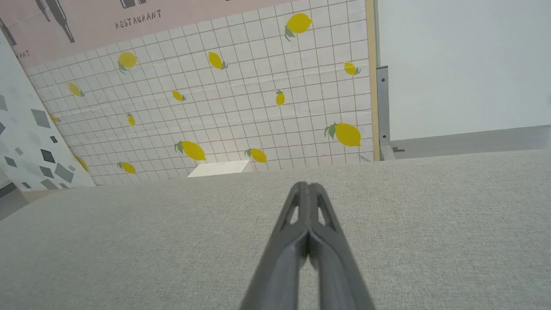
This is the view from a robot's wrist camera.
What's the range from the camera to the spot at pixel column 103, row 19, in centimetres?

About 90.3 cm.

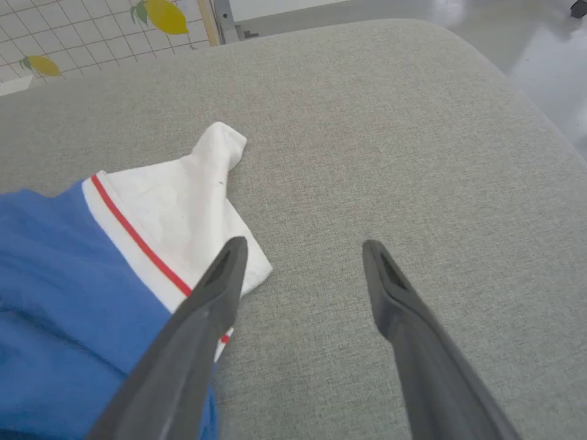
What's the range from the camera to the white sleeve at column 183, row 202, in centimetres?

About 20.9 cm.

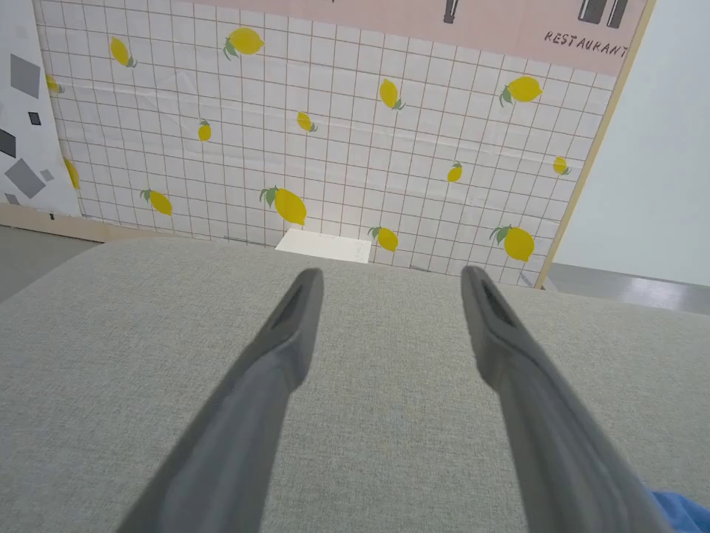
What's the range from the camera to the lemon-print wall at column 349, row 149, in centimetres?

About 83.5 cm.

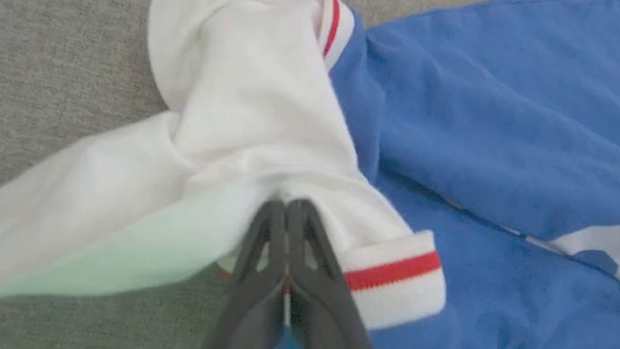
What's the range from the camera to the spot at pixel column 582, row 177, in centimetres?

About 18.3 cm.

